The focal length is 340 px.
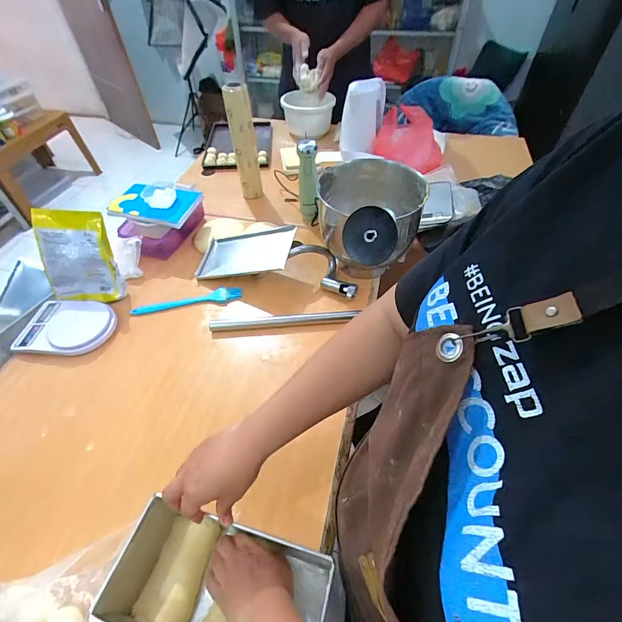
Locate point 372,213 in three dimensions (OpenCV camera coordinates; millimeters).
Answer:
(110, -173, 607)

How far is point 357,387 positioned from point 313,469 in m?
0.301

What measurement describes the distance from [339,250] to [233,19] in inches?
84.81

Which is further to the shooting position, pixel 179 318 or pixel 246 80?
pixel 246 80

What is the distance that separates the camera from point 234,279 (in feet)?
2.634

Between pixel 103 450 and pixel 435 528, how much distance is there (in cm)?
60.1

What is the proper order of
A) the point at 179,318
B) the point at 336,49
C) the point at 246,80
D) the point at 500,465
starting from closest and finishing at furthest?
the point at 500,465 → the point at 179,318 → the point at 336,49 → the point at 246,80

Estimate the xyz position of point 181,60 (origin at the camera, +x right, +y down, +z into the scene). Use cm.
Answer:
(-86.6, -167.7, 227.5)

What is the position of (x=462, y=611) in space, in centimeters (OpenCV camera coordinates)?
(6.9, 13.7, 15.5)

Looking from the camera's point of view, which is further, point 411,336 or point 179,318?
point 179,318

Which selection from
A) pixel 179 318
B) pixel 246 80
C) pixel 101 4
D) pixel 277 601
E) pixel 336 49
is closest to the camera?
pixel 277 601

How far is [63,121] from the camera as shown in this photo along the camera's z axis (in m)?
2.081

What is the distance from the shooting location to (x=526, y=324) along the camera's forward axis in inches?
7.67

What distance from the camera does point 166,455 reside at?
586mm

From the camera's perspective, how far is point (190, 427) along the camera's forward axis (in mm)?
611

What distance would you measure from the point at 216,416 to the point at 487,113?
1.705 meters

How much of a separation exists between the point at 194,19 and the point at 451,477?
8.558ft

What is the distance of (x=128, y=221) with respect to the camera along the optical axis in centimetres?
83.8

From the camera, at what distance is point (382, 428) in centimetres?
27.7

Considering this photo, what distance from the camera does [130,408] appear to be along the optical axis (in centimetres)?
63.7

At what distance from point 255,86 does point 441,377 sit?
2.849 m

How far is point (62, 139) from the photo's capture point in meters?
2.211

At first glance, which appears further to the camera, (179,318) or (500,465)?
(179,318)
